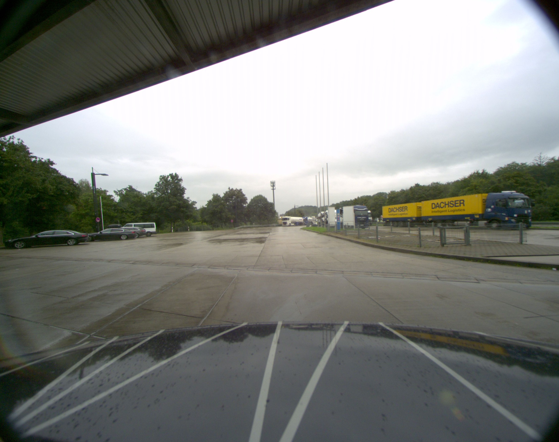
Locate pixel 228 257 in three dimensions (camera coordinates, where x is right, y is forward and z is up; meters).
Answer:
(-2.49, 9.33, -1.64)

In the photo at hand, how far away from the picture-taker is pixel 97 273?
7.17 metres

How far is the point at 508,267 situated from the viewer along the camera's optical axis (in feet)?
19.2

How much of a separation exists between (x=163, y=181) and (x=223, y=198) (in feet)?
52.7

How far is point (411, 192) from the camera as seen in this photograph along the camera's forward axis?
57.5 metres

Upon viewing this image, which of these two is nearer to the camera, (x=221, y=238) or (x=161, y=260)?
(x=161, y=260)

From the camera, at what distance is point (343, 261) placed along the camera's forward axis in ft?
25.6

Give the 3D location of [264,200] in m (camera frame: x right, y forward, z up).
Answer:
(-5.50, 65.08, 7.56)

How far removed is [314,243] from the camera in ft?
45.7

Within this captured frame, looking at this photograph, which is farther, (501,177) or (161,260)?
(501,177)

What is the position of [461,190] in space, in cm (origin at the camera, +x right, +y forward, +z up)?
(3656, 3958, 662)

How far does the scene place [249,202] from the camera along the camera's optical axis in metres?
67.1

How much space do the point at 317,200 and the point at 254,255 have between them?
28.7 metres

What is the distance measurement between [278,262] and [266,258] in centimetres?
109

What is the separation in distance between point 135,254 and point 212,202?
45087 millimetres

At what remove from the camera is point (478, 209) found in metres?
22.0

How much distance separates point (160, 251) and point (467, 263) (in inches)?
587

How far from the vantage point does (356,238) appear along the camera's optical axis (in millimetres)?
14509

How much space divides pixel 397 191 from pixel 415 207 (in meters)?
32.1

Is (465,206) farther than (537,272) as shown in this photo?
Yes

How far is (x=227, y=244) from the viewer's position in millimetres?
14989

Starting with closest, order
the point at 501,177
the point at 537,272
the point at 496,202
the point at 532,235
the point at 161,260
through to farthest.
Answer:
1. the point at 537,272
2. the point at 161,260
3. the point at 532,235
4. the point at 496,202
5. the point at 501,177

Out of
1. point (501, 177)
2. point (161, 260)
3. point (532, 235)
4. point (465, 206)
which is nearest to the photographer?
point (161, 260)
